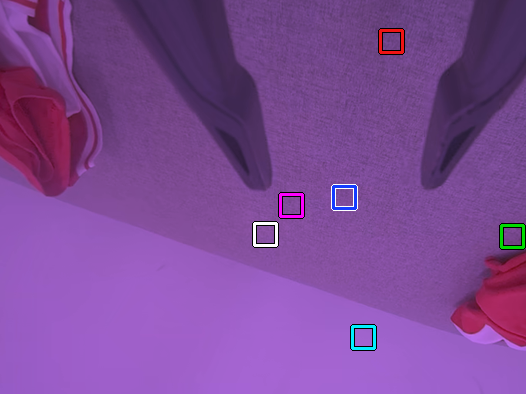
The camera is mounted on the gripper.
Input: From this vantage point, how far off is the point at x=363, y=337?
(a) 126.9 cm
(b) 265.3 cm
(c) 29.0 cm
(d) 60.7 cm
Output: (d) 60.7 cm
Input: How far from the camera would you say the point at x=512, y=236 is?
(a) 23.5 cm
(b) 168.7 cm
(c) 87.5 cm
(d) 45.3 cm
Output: (a) 23.5 cm
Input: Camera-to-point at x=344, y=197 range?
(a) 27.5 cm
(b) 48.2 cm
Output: (a) 27.5 cm
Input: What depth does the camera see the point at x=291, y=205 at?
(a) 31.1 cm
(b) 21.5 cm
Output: (a) 31.1 cm
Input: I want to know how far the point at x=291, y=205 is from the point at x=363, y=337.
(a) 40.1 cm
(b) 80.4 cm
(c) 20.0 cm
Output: (a) 40.1 cm
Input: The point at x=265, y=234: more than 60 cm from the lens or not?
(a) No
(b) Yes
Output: (a) No
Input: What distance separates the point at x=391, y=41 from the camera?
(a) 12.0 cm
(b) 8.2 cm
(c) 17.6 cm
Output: (c) 17.6 cm
